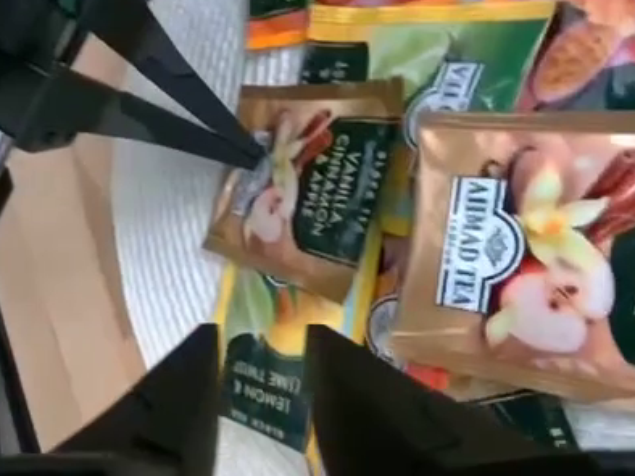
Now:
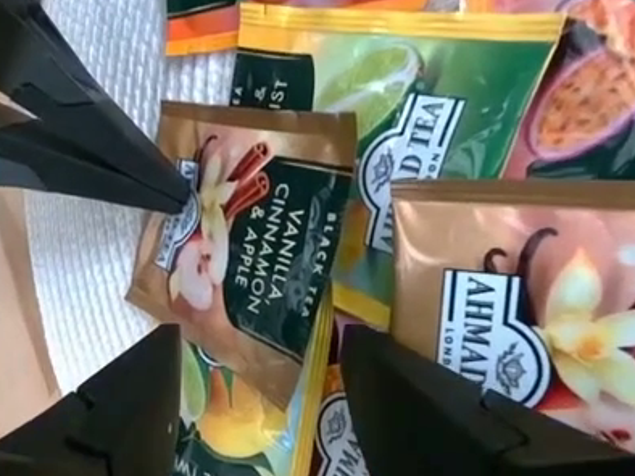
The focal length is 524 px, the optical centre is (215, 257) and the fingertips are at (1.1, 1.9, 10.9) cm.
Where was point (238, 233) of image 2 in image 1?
[306, 177]
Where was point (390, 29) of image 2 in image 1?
[429, 19]
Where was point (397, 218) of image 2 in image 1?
[421, 142]
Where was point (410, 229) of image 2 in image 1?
[429, 150]
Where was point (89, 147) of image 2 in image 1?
[189, 110]
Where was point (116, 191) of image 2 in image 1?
[205, 147]
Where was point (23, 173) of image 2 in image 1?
[138, 128]
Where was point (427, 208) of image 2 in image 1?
[443, 134]
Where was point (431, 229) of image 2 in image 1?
[445, 149]
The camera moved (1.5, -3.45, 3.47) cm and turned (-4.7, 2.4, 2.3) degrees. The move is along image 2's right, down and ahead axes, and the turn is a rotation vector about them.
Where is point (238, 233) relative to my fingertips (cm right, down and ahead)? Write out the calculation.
Same point in image 1: (306, 177)
Lens distortion: small
With the camera's turn undone = (306, 177) rotated by (4.7, -2.4, -2.3) degrees = (281, 130)
Parallax in y = 130 - 233 = -103 px
Pixels from centre = 130 - 257 = -127 px
Depth = (focal length * move down - pixels from centre * move ahead) / parallax = (524 * (-3.45) - (-127) * 3.47) / (-103) = (-1807.8 - (-440.69)) / (-103) = -1367.11 / (-103) = 13.3 cm
Right of the camera = (x - centre x) * depth / focal length = (238 - 215) * 13.3 / 524 = 0.6 cm
Down from the camera = (y - centre y) * depth / focal length = (233 - 257) * 13.3 / 524 = -0.6 cm
Offset = (right, down, depth) - fingertips = (0.6, -0.6, 13.3) - (1.1, 1.9, 10.9) = (-0.5, -2.5, 2.4) cm
Is that point where the fingertips would close? no
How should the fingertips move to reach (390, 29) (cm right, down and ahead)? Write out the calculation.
Same point in image 1: (429, 19)
Lens distortion: small
With the camera's turn undone = (429, 19) rotated by (4.7, -2.4, -2.3) degrees = (401, -39)
Parallax in y = -39 - 29 = -68 px
Pixels from centre = -39 - 257 = -296 px
Depth = (focal length * move down - pixels from centre * move ahead) / parallax = (524 * (-3.45) - (-296) * 3.47) / (-68) = (-1807.8 - (-1027.12)) / (-68) = -780.68 / (-68) = 11.5 cm
Right of the camera = (x - centre x) * depth / focal length = (390 - 215) * 11.5 / 524 = 3.8 cm
Down from the camera = (y - centre y) * depth / focal length = (29 - 257) * 11.5 / 524 = -5.0 cm
Offset = (right, down, depth) - fingertips = (3.8, -5.0, 11.5) - (1.1, 1.9, 10.9) = (2.7, -6.9, 0.6) cm
Is that point where the fingertips would close? no
